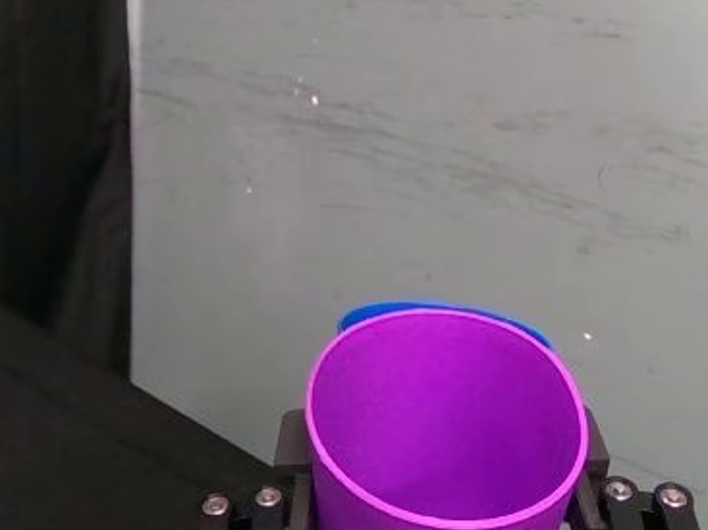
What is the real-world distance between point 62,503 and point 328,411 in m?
0.310

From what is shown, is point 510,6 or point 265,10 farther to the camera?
point 265,10

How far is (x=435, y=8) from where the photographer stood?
649 mm

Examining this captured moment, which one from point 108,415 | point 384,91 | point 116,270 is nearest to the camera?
point 108,415

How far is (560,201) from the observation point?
60.7 centimetres

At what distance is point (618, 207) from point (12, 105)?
65.1 cm

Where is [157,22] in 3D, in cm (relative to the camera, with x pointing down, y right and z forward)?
(-29.5, -23.8, 90.4)

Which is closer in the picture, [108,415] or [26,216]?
[108,415]

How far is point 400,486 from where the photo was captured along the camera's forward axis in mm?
179

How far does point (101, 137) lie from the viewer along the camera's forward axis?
3.065 feet

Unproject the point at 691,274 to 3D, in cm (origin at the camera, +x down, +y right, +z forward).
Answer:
(0.7, 24.8, 55.1)

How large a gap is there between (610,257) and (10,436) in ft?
1.432

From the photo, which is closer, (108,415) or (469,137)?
(108,415)

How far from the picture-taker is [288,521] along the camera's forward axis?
5.68 inches

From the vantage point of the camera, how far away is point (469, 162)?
0.656 m

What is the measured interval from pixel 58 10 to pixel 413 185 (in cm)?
46.8

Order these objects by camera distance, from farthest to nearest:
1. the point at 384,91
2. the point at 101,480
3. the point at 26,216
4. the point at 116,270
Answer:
the point at 116,270
the point at 26,216
the point at 384,91
the point at 101,480

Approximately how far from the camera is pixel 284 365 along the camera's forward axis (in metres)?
0.860

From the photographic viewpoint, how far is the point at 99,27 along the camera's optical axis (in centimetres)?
88.8

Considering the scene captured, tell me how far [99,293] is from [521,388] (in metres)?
0.912

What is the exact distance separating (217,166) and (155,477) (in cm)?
49.2

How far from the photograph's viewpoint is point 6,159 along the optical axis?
33.62 inches

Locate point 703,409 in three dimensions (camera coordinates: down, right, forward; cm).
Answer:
(10.7, 26.0, 56.6)
